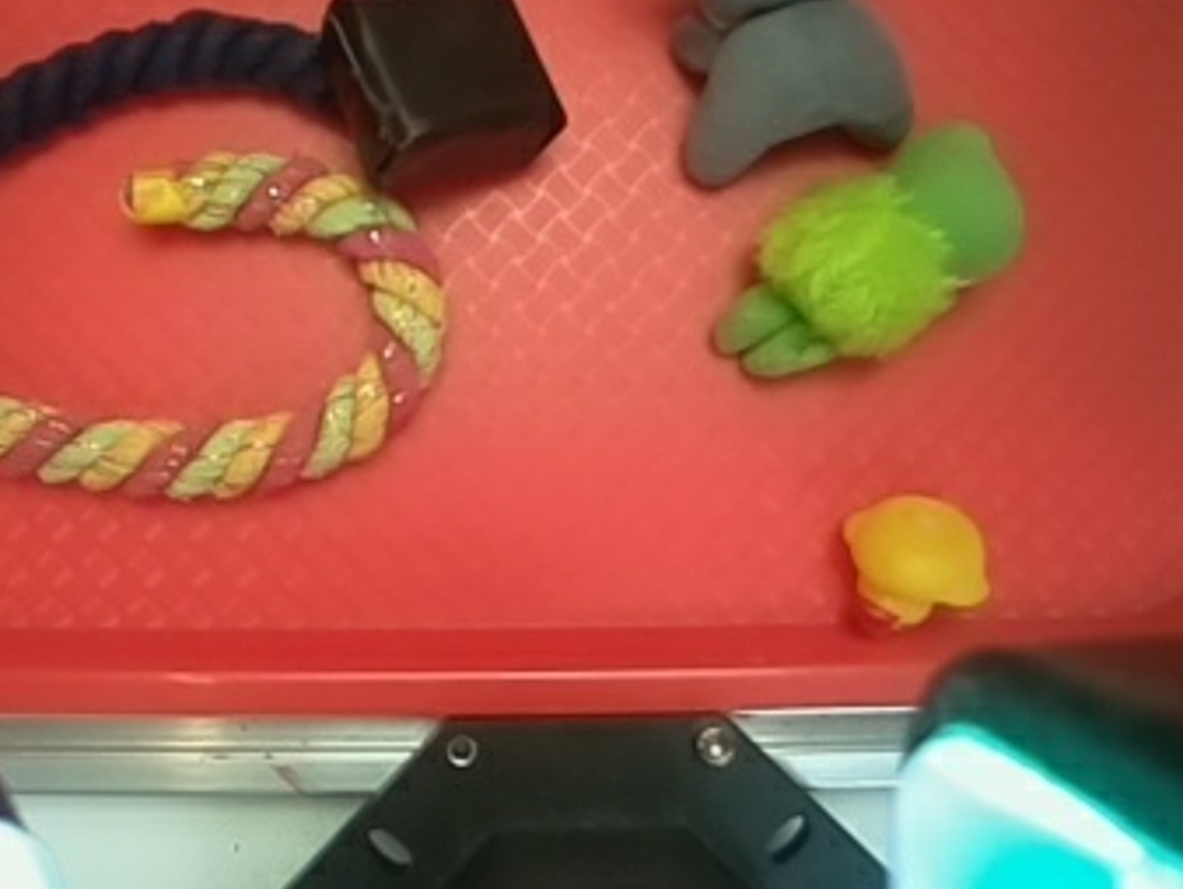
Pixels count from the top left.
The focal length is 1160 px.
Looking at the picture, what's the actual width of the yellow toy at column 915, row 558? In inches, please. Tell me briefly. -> The yellow toy at column 915, row 558: about 1.2 inches.
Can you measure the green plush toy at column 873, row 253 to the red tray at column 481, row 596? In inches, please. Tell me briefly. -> roughly 4.9 inches
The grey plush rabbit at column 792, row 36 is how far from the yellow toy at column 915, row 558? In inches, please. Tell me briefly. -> Around 5.0 inches.
